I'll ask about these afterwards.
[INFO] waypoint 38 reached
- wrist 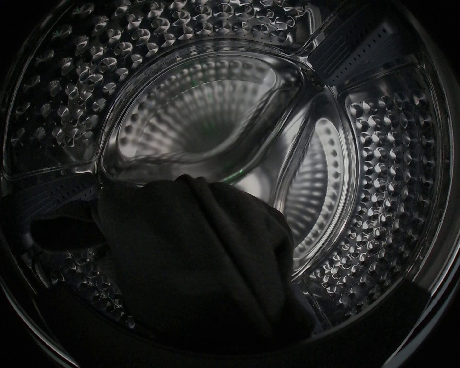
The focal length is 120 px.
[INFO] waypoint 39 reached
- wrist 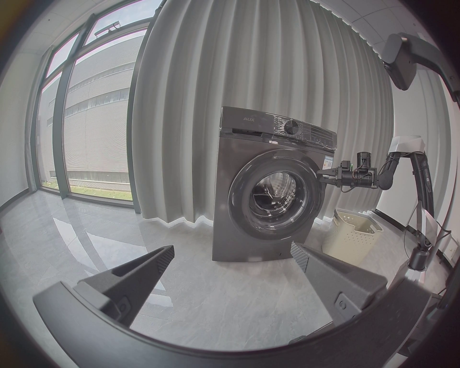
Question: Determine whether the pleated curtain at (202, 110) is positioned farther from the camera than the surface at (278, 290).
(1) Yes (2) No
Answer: 1

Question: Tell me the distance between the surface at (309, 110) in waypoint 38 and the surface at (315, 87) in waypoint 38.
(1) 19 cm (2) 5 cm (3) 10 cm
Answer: 2

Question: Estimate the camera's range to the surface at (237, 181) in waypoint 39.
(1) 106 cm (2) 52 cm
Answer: 2

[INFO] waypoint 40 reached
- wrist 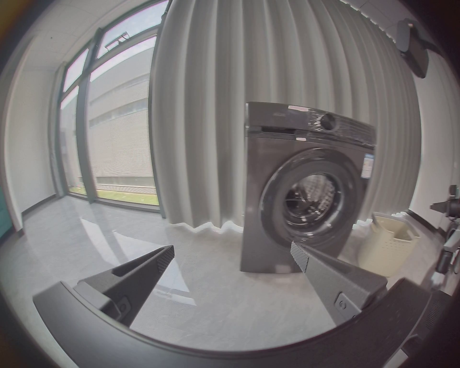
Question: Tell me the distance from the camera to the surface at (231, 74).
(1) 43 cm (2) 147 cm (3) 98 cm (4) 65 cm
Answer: 4

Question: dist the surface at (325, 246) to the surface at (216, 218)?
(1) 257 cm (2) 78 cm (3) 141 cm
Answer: 2

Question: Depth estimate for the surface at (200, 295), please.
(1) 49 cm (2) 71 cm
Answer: 1

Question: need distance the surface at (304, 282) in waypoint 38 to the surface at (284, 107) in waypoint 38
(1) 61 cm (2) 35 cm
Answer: 2

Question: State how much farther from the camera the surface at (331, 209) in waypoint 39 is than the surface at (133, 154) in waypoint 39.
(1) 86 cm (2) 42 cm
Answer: 2

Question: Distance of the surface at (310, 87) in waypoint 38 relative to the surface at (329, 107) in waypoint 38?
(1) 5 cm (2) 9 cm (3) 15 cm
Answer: 1

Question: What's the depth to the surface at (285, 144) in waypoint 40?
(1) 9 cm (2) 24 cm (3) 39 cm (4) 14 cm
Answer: 3

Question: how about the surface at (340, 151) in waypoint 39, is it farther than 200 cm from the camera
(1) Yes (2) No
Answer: 2

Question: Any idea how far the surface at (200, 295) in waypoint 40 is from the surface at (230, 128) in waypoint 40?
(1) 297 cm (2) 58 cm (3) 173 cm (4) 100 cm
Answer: 4

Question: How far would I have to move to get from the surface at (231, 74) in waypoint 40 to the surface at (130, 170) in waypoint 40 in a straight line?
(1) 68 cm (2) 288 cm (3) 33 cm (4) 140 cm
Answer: 4

